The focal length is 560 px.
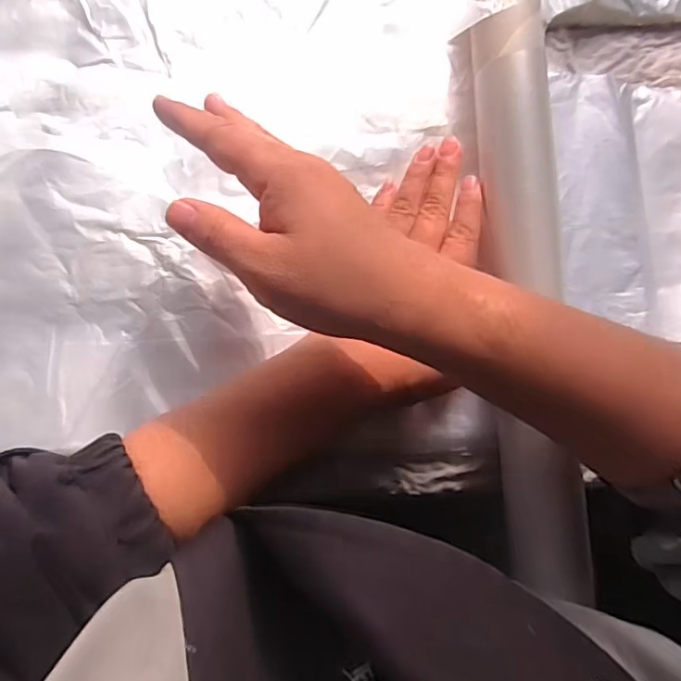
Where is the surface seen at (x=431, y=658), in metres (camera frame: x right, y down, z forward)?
(0.021, 0.080, 0.159)

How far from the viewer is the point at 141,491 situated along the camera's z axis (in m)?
0.242

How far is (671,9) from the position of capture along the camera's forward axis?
1.214ft

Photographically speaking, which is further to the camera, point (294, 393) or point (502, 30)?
point (502, 30)

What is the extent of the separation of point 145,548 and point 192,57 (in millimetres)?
282

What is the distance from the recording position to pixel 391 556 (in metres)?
0.180

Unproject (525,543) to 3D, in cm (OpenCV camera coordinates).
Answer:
(9.2, 10.2, 32.3)

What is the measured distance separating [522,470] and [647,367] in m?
0.111

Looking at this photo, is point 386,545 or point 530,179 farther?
point 530,179

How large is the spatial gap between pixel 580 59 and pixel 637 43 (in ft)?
0.130

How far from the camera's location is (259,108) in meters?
0.328

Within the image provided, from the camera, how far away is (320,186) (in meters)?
0.210

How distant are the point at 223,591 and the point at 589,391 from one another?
156 millimetres

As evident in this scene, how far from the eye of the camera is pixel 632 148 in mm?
360

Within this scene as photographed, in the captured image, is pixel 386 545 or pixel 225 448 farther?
pixel 225 448

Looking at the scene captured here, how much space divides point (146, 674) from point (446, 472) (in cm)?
20.6

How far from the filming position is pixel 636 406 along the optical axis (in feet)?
0.740

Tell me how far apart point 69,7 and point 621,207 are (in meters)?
0.365

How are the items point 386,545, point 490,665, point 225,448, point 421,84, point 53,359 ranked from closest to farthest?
1. point 490,665
2. point 386,545
3. point 225,448
4. point 53,359
5. point 421,84

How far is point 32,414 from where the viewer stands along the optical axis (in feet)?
0.999

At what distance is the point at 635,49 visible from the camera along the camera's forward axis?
0.376 m

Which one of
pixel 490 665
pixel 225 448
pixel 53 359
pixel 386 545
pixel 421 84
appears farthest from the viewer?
pixel 421 84

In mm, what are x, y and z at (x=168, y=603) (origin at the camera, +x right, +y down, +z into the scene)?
(-65, 94, 207)
